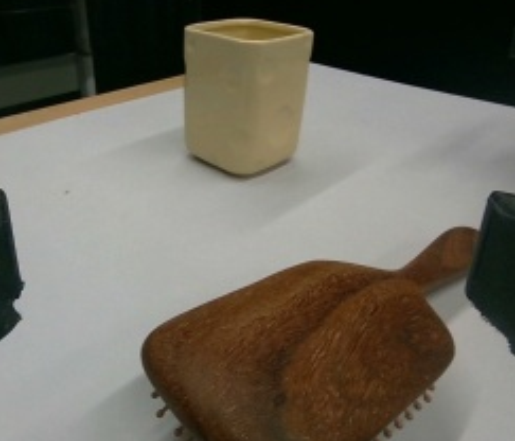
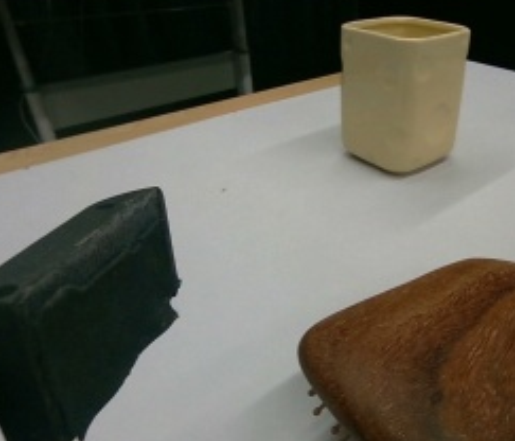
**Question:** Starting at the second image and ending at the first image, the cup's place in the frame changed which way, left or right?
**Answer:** left

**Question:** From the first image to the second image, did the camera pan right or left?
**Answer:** left

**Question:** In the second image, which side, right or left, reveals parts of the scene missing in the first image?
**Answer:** left

